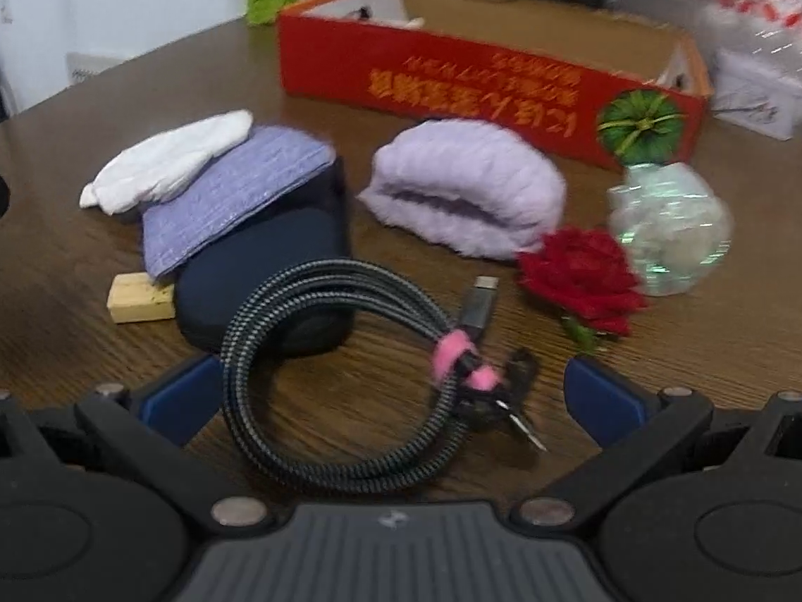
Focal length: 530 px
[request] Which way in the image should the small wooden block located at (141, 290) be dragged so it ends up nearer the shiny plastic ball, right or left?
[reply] right
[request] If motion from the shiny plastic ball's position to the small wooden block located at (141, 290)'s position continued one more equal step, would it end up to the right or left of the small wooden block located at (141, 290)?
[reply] left
